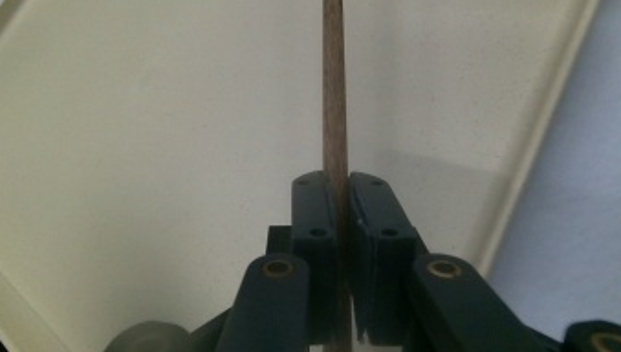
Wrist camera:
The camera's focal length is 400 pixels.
Query: Need depth of the tray at pixel (96, 173) from the camera. Roughly is fine. Write numbers in words.
Result: Two hundred millimetres.
Query: The surface at (367, 74): less than 200 millimetres from camera?
Result: Yes.
Query: Along the viewing direction, how far away is the surface at (337, 351)? Roughly is fine. Write numbers in words.
Result: Eighty-seven millimetres.
Query: How distant is the surface at (488, 209) from the chopstick at pixel (334, 72)? Roughly is fine. Write numbers in words.
Result: Sixty-one millimetres.
